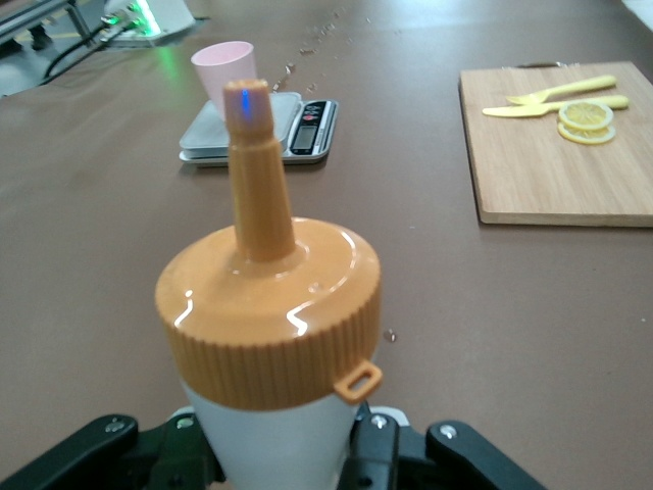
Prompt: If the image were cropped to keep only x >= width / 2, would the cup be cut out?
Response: yes

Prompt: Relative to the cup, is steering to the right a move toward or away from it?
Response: away from

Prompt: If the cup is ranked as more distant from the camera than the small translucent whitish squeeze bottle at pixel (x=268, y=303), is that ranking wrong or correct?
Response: correct

